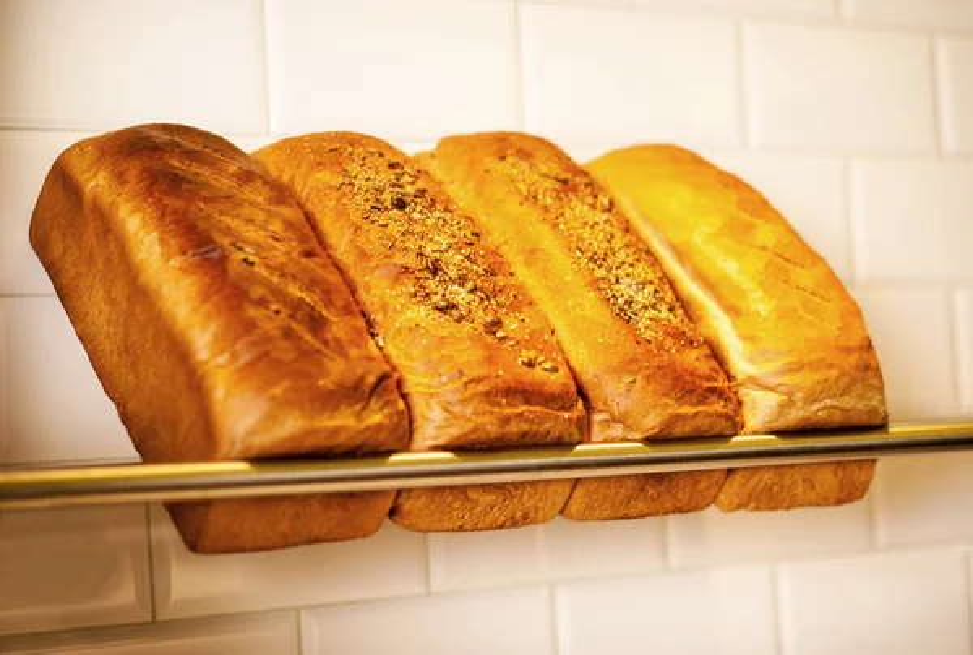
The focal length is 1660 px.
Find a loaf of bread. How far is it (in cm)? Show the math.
Position in the image: (216, 326)
Edge pixels: (93, 138), (355, 534)
Size in the image = sqrt((355 - 93)^2 + (534 - 138)^2) = 475 px
Real size: about 26.2 cm
Distance from the camera = focal length * real size / size in the image = 1660 * 26.2 / 475 = 91.6 cm
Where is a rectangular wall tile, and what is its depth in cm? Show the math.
Position in the image: (284, 574)
Edge pixels: (158, 577), (424, 568)
Size in the image = sqrt((424 - 158)^2 + (577 - 568)^2) = 266 px
Real size: about 17.1 cm
Distance from the camera = focal length * real size / size in the image = 1660 * 17.1 / 266 = 106.7 cm
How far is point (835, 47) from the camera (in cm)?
128.5
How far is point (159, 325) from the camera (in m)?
0.911
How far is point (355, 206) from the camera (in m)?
0.989
